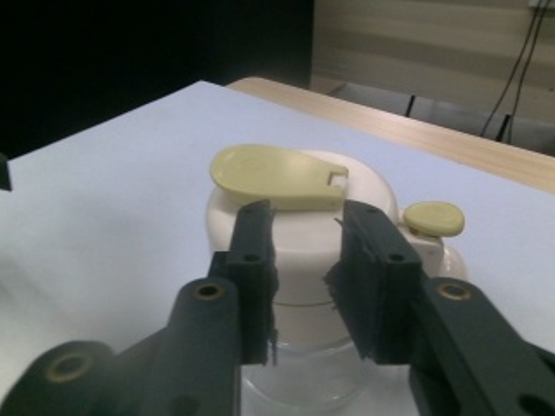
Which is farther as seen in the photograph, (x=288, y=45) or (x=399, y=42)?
(x=399, y=42)

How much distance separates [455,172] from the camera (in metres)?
0.349

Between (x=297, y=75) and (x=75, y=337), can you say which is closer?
(x=75, y=337)

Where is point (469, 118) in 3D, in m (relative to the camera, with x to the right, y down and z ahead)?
(0.775, -0.362, 1.529)

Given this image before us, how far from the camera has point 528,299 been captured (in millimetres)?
238

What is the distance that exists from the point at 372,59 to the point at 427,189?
4.537 feet

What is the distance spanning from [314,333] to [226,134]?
1.099ft

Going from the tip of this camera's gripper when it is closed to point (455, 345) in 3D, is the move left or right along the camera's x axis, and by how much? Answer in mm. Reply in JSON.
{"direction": "right", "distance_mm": 17}

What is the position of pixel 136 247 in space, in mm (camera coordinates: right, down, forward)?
(-114, 31, 301)

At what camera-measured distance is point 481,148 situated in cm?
42.4

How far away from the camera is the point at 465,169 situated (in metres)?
0.353

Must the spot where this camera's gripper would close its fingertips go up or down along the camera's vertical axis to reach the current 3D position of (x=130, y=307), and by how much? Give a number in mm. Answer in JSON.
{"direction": "down", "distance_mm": 61}

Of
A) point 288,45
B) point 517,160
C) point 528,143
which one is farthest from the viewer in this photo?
point 528,143

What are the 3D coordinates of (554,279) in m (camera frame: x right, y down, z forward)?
(0.181, 0.047, 0.248)

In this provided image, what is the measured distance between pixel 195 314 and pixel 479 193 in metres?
0.320

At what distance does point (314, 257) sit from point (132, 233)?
0.231 m

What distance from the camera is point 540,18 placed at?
44.35 inches

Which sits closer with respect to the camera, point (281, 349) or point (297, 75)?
point (281, 349)

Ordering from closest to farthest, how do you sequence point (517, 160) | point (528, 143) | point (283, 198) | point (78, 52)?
point (283, 198), point (517, 160), point (78, 52), point (528, 143)

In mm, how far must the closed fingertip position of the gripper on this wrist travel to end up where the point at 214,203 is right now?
50

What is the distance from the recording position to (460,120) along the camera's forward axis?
156.3cm

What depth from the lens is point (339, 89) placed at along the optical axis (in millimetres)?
1961

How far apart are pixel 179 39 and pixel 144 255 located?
0.752 metres

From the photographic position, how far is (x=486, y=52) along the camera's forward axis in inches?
49.65

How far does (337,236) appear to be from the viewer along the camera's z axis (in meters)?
0.130

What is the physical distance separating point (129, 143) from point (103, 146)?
0.099 feet

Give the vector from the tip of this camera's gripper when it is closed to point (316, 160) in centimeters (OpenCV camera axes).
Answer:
(0.8, -2.6, 4.1)
